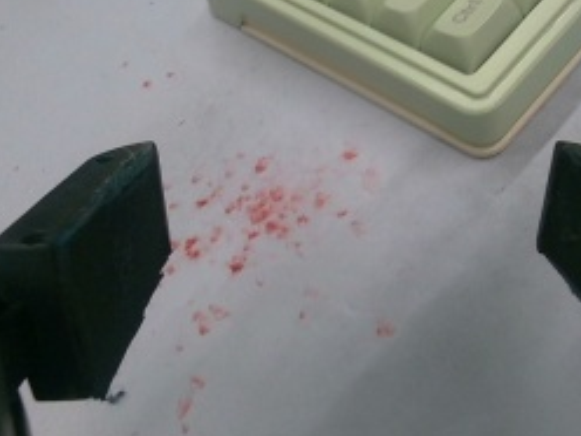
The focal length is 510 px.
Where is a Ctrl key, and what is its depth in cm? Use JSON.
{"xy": [479, 22], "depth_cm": 13.1}
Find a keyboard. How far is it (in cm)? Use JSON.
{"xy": [446, 15], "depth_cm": 13.7}
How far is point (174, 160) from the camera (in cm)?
19.2
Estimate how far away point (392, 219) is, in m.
0.148
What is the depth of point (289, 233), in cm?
15.8
